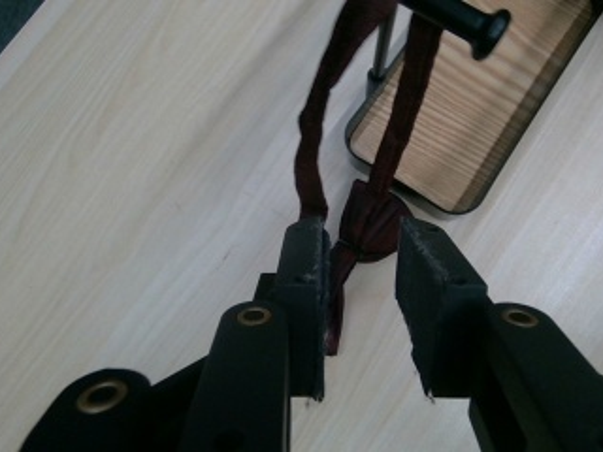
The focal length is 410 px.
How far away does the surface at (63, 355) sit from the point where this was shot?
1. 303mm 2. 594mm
1. 303mm
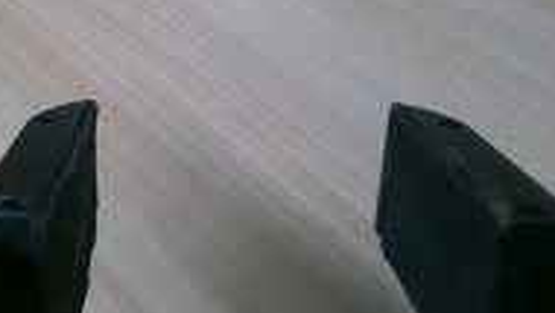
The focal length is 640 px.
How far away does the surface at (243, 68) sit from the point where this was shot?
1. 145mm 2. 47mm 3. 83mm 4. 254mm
1. 145mm
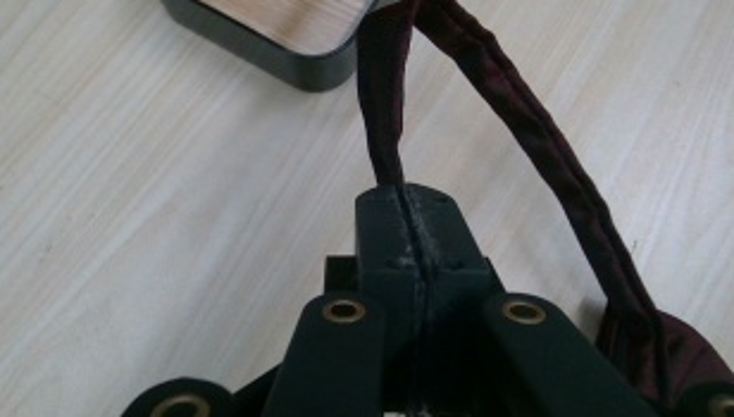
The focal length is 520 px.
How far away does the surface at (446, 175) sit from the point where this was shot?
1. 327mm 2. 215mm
2. 215mm
